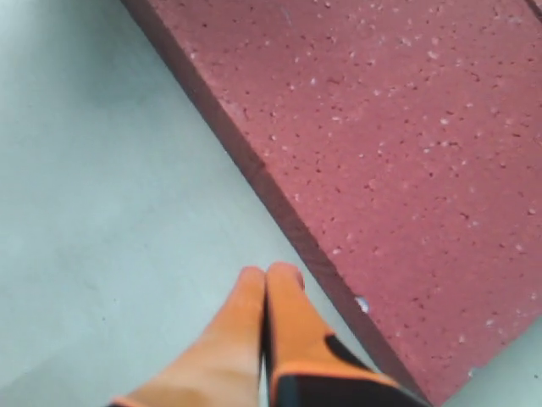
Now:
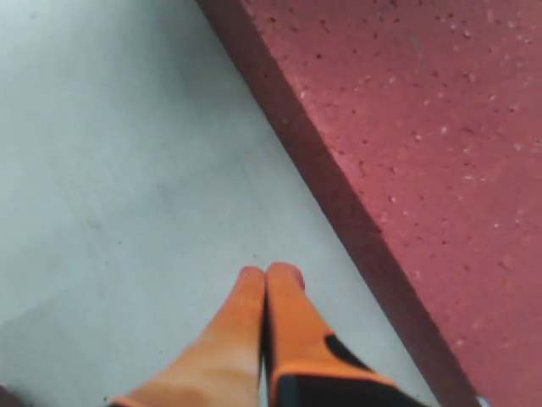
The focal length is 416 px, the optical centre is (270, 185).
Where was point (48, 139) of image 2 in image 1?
[47, 211]
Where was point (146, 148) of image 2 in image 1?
[134, 212]
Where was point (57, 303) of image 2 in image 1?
[59, 359]
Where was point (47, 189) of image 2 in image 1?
[48, 255]
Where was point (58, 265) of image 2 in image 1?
[59, 324]
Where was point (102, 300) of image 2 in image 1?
[99, 353]
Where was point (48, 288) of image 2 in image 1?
[51, 346]
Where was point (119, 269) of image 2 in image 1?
[114, 323]
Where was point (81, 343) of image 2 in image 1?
[82, 395]
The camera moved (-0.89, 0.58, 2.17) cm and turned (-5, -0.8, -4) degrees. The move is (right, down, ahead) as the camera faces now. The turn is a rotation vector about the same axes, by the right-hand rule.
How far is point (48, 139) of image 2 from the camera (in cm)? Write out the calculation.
In image 1: (47, 211)
Lens distortion: small
Corrected for the turn = (47, 211) rotated by (5, 0.8, 4) degrees = (54, 159)
Shift in y = 159 - 139 = 20 px
Pixels from centre = 159 - 185 = -26 px
Depth = (focal length · move down - pixels from centre · move ahead) / shift = (416 · 0.58 - (-26) · 2.17) / 20 = (241.28 - (-56.42)) / 20 = 297.7 / 20 = 14.9 cm
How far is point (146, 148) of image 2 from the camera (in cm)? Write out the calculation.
In image 1: (134, 212)
Lens distortion: small
Corrected for the turn = (134, 212) rotated by (5, 0.8, 4) degrees = (140, 166)
Shift in y = 166 - 148 = 18 px
Pixels from centre = 166 - 185 = -19 px
Depth = (focal length · move down - pixels from centre · move ahead) / shift = (416 · 0.58 - (-19) · 2.17) / 18 = (241.28 - (-41.23)) / 18 = 282.51 / 18 = 15.7 cm
